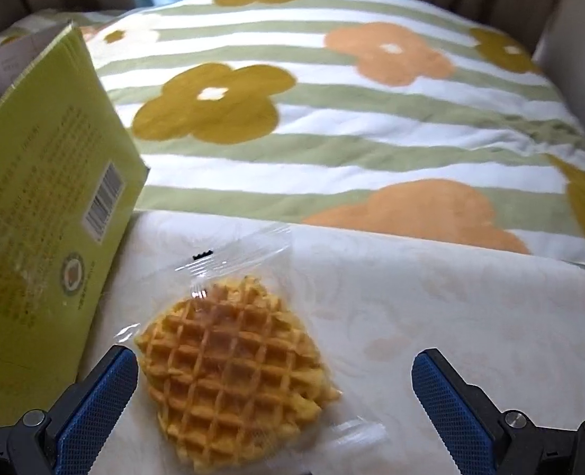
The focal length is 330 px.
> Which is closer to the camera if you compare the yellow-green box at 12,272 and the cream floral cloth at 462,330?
the yellow-green box
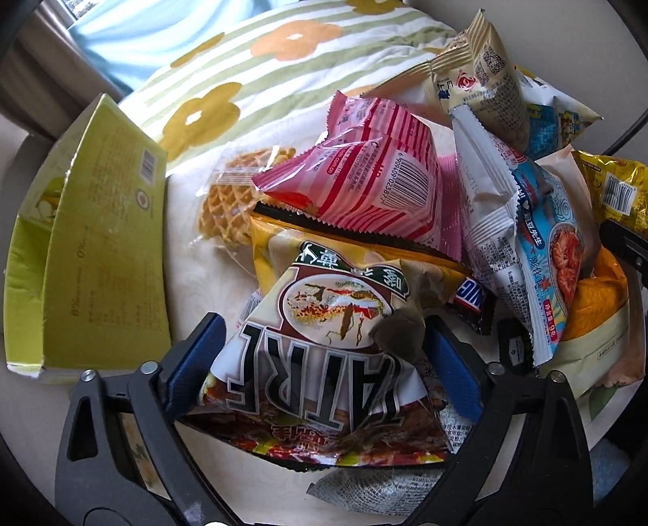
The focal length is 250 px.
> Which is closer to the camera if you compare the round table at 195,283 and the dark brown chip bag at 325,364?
the dark brown chip bag
